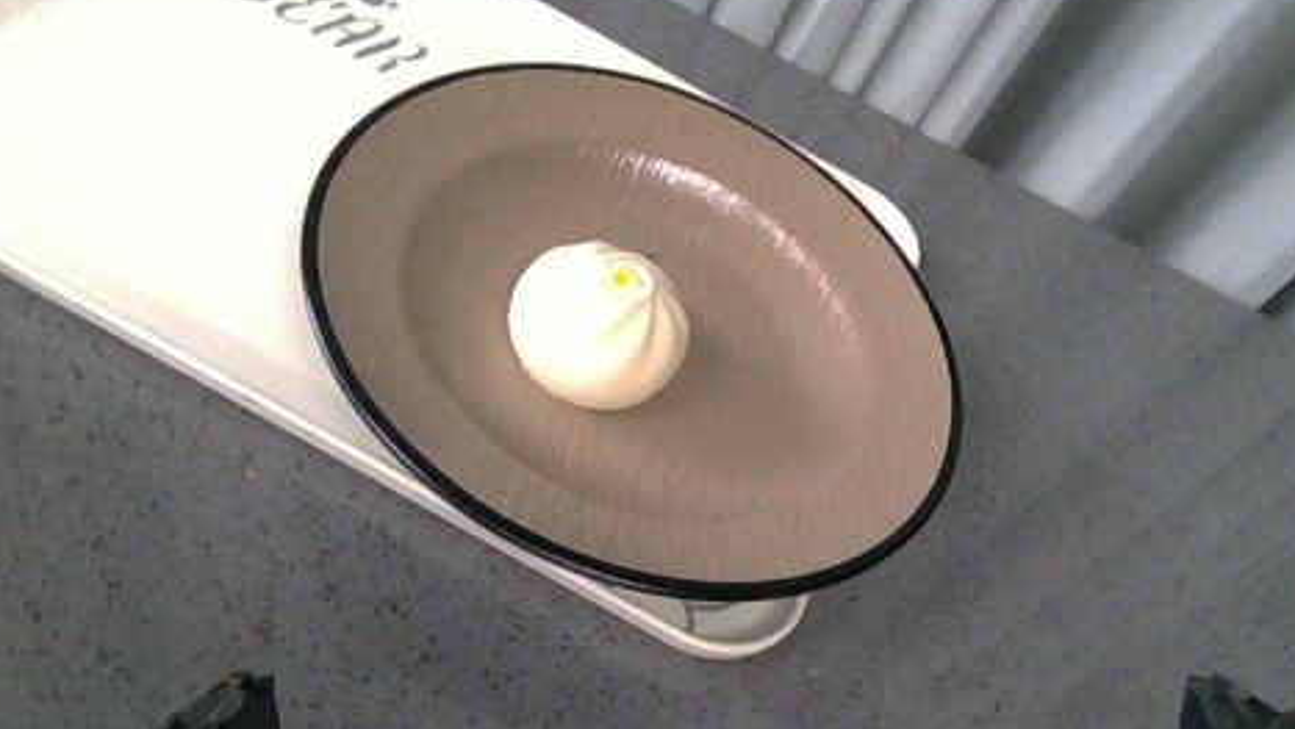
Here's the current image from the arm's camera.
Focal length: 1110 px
Input: Teleop here, how wide is the white bun @ (597, 325) so I can set the jaws? (Unit: mm) Format: JSON
Output: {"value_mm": 57}
Input: how far away is the black-rimmed plate @ (786, 450) from the white bun @ (597, 325)
(Unit: mm) Format: JSON
Output: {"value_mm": 78}
Input: Camera distance of the black-rimmed plate @ (786, 450)? (Unit: mm) Format: JSON
Output: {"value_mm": 364}
Input: ok so the cream tray @ (40, 73) and the white bun @ (597, 325), which one is further away from the camera in this shot
Format: JSON
Output: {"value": "cream tray"}
